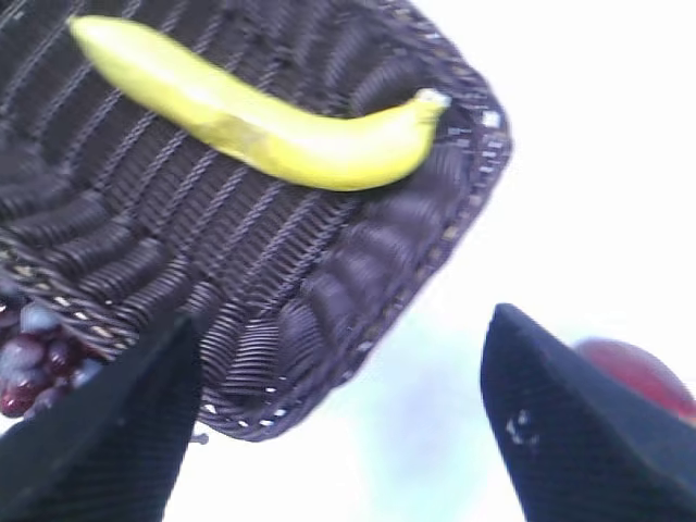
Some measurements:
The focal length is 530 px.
**How far does the camera sit from the banana at pixel (273, 121)?**
25.3 cm

**Distance of the spot at pixel (526, 42) from the lens?**
28.6 cm

